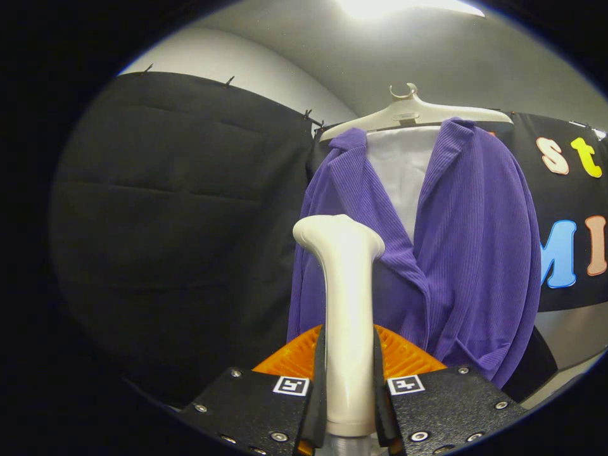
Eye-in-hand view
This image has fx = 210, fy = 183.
Which one is closer to the lens, the steamer seen at (x=346, y=304) or the purple cardigan seen at (x=474, y=254), in this image? Use a full sentence.

Between the purple cardigan seen at (x=474, y=254) and the steamer seen at (x=346, y=304), the nearer to the camera turns out to be the steamer.

Which one's further back, the spot at pixel (x=240, y=265) or the spot at pixel (x=509, y=213)? Use a full sentence.

Of the pair the spot at pixel (x=240, y=265) and the spot at pixel (x=509, y=213), the one farther out is the spot at pixel (x=240, y=265).

Given the spot at pixel (x=434, y=330) and the spot at pixel (x=331, y=254), return the one closer to the camera. Use a full sentence.

In the comparison between the spot at pixel (x=434, y=330) and the spot at pixel (x=331, y=254), the closer to the camera is the spot at pixel (x=331, y=254).

The spot at pixel (x=331, y=254) from the steamer seen at (x=346, y=304), distance? Measure in cm. Use a full sentence.

The steamer seen at (x=346, y=304) lies at a distance from the spot at pixel (x=331, y=254) of about 4.6cm.

Distance of the spot at pixel (x=345, y=187) from the lens? Measure in cm. Use a full sentence.

The spot at pixel (x=345, y=187) has a depth from the camera of 26.8cm.

Does the spot at pixel (x=228, y=187) lie beyond 30cm of the camera? Return a boolean.

True

How far does the spot at pixel (x=434, y=330) sit from the purple cardigan seen at (x=474, y=254)? Measure in cm. Use a full sentence.

The segment joining the purple cardigan seen at (x=474, y=254) and the spot at pixel (x=434, y=330) has a length of 11.3cm.

The spot at pixel (x=340, y=277) — depth? Measure in cm. Use a full sentence.

The spot at pixel (x=340, y=277) lies at roughly 13.7cm from the camera.

